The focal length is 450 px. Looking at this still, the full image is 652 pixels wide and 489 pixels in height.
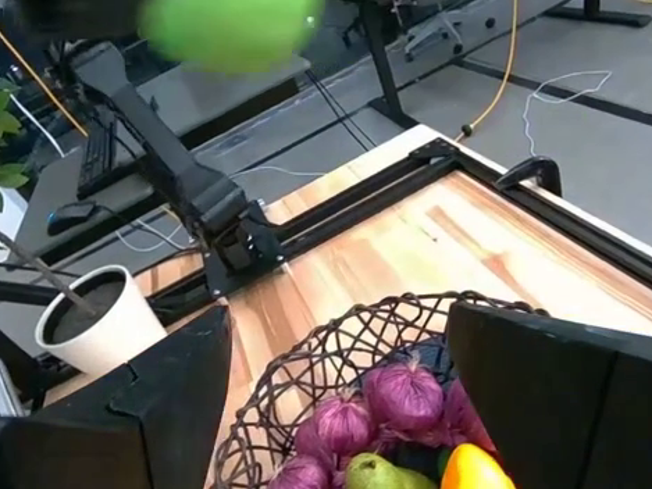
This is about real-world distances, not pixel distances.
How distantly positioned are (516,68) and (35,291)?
307.1cm

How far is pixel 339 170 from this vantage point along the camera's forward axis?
0.841 meters

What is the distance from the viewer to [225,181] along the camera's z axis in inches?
24.79

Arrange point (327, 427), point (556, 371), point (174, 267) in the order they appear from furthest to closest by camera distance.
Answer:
point (174, 267) > point (327, 427) > point (556, 371)

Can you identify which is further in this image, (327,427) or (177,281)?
(177,281)

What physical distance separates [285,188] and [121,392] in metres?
2.716

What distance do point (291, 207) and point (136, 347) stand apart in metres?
0.363

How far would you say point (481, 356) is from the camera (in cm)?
9.3

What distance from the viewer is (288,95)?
100.7 centimetres

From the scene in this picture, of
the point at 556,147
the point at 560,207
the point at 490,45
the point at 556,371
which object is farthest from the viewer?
the point at 490,45

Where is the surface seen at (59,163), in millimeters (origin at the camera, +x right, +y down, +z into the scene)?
(-848, -258, 1373)

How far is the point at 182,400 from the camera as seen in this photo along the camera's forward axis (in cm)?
6.9

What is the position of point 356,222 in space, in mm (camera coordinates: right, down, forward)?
(46, -33, 699)

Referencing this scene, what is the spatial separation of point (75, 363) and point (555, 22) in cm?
372.3

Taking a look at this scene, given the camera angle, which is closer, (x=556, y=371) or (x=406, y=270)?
(x=556, y=371)

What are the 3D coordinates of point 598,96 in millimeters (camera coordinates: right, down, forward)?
(1389, -759, 2376)

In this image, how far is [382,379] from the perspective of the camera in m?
0.341

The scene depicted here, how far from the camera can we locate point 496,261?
0.550 m

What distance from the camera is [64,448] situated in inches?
1.57

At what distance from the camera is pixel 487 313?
0.094 m

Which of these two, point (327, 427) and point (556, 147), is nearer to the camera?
point (327, 427)

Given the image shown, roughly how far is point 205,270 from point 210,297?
6.3 centimetres

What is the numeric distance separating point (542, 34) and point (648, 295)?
3.322m
